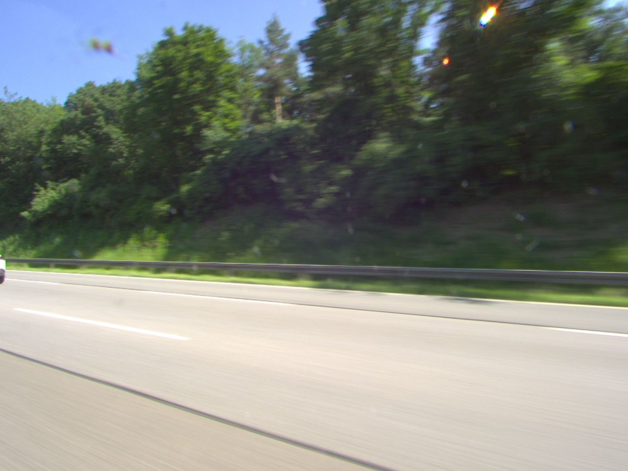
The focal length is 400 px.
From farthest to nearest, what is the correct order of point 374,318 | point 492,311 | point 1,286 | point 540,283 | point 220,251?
point 220,251 > point 1,286 > point 540,283 > point 492,311 > point 374,318

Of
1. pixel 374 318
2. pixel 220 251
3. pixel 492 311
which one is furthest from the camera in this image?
pixel 220 251

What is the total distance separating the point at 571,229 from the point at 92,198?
119ft

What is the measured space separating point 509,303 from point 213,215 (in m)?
23.0

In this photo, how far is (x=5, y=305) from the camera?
10.2 meters

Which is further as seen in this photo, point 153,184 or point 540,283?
point 153,184

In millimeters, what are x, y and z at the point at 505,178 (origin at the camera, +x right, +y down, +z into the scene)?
(9984, -2845, 20574)

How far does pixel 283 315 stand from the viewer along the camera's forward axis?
28.4ft

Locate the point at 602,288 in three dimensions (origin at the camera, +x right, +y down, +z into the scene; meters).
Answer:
(8.98, 1.59, 12.19)

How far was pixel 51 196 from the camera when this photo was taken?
3746 centimetres

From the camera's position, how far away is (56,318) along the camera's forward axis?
8299mm

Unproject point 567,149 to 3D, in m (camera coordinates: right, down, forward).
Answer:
(10.37, -3.39, 16.17)

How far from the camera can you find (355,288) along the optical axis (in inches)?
527

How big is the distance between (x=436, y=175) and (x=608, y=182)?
697 centimetres

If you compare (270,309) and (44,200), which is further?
(44,200)

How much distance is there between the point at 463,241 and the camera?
54.5ft

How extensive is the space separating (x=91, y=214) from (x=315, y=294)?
35.3 metres

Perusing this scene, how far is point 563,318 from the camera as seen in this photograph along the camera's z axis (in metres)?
8.07

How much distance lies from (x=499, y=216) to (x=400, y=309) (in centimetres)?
1038

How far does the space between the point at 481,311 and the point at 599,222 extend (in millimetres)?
9236

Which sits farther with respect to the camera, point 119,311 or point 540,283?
point 540,283

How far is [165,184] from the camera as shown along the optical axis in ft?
111

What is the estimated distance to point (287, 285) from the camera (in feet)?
48.9
